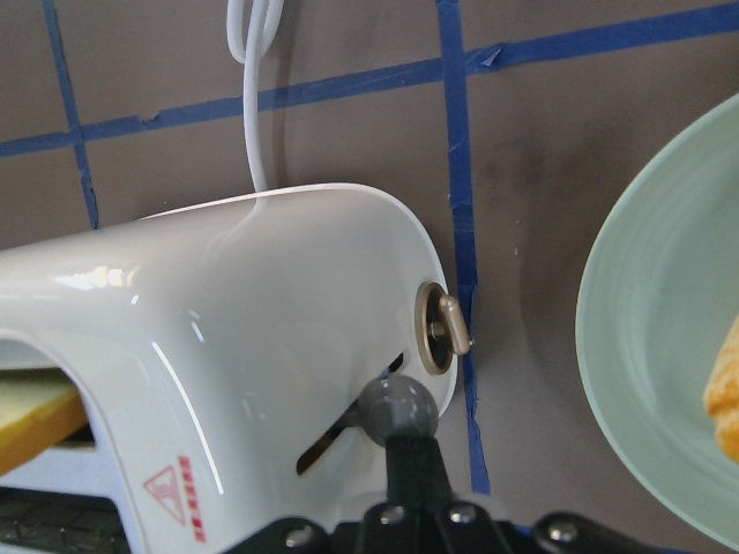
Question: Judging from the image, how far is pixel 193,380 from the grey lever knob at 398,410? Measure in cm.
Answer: 6.2 centimeters

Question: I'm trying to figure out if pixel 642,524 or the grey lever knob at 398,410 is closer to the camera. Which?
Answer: the grey lever knob at 398,410

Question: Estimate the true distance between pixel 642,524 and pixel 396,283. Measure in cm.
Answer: 17.8 centimeters

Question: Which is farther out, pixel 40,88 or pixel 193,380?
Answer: pixel 40,88

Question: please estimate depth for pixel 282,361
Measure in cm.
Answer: 14.4 centimeters

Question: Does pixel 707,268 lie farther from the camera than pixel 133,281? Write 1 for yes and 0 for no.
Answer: 1

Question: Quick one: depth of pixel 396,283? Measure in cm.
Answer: 20.8 centimeters

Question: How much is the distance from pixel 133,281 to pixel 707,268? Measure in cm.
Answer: 21.3 centimeters

